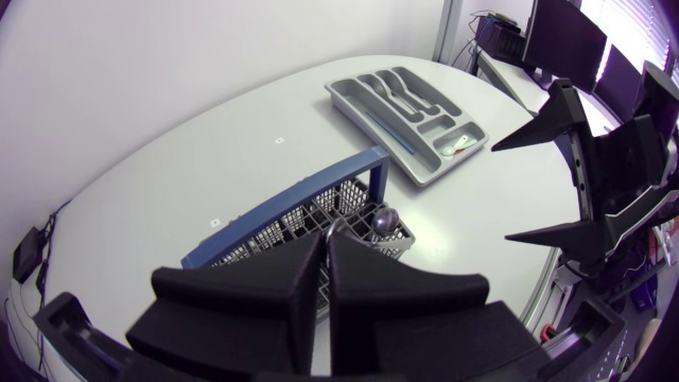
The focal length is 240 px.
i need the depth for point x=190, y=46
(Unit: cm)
The depth is 48.6cm.
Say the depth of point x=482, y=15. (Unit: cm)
Roughly 101.7cm.
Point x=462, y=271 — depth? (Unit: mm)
About 338mm.
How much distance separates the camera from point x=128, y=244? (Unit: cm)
35.7cm from the camera.
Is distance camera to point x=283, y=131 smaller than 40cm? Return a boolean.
False
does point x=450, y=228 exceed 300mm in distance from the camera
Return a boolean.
True
